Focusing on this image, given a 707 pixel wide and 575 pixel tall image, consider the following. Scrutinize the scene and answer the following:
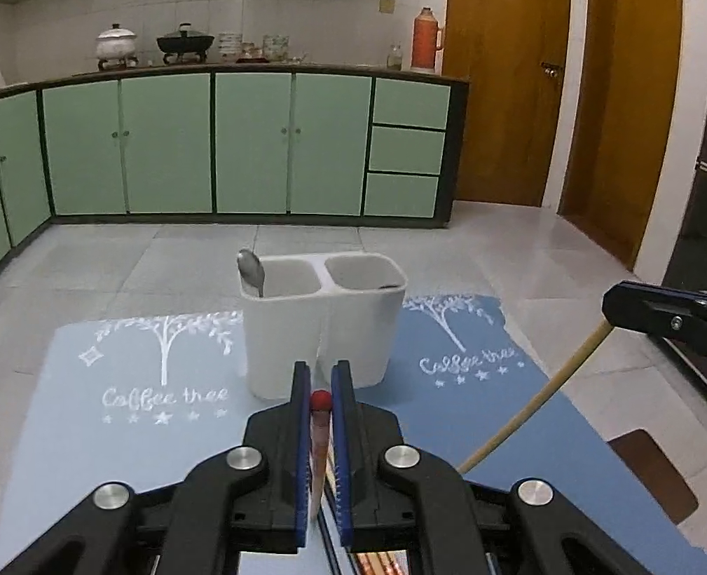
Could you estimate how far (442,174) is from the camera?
6.816ft

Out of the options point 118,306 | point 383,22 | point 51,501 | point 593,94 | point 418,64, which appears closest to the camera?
point 51,501

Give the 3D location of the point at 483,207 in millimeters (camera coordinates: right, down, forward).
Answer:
(839, -500, 2649)

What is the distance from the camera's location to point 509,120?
2.52 meters

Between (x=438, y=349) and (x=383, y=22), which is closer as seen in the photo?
(x=438, y=349)

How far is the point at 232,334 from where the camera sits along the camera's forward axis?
49.2cm

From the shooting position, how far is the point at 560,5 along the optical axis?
2139mm

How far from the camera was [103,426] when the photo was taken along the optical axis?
342 millimetres

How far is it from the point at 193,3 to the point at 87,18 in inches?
26.85

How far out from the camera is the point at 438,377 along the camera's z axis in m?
0.47

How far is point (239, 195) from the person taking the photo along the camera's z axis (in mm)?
2008

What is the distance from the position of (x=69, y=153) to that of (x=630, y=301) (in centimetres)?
231.9

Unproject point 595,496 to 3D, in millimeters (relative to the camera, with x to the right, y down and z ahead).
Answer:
(232, 199, 324)

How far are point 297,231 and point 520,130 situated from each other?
65.62 inches

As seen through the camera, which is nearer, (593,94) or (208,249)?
(208,249)

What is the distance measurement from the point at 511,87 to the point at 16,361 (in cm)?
291.3

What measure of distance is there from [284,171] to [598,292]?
160.4 cm

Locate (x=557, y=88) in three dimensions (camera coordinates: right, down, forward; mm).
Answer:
(1400, -1301, 2436)

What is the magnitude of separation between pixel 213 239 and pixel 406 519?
1.96 meters

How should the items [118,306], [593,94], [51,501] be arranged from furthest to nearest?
[593,94], [118,306], [51,501]

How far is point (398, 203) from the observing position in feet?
7.00

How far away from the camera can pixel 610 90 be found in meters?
2.25
